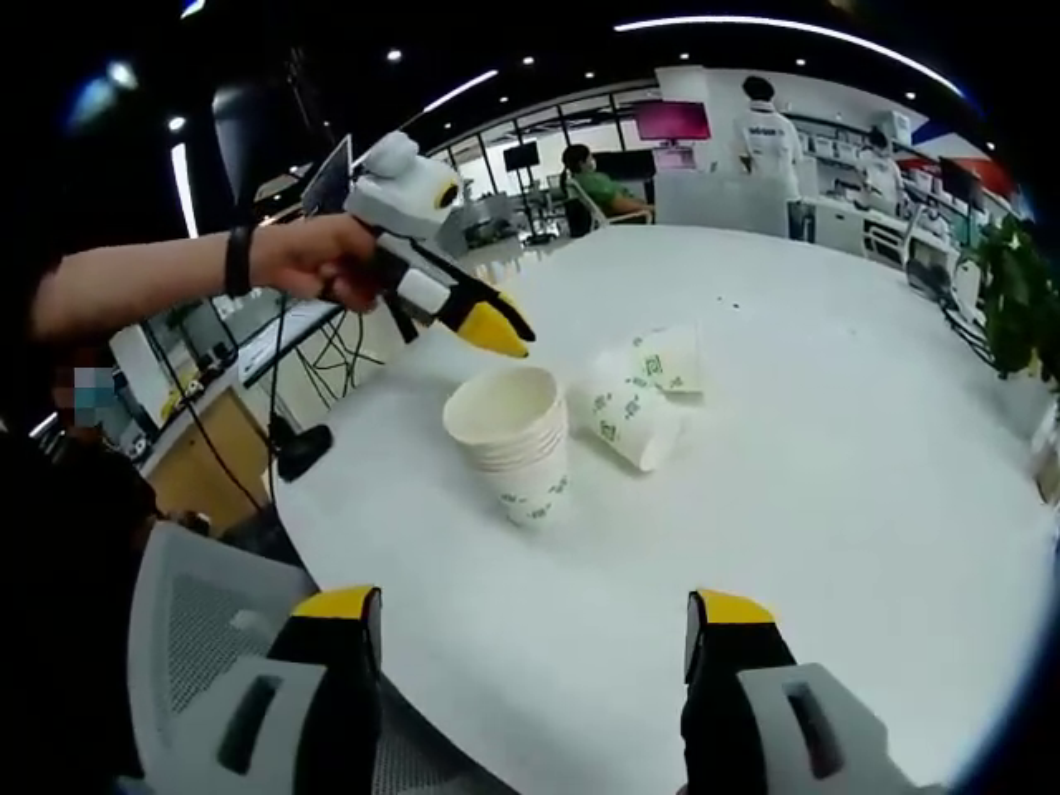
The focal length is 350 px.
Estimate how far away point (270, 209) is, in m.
3.619
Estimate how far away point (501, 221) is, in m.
4.547
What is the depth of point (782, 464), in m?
0.236
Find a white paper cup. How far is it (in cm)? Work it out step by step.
Pixel: (620, 406)
Opposite edges: (584, 379), (671, 448)
Size in the image = √((671 − 584)² + (448 − 379)²) = 111 px
Actual size ≈ 9.0 cm
Depth = focal length × actual size / size in the image = 350 × 9.0 / 111 = 28.4 cm
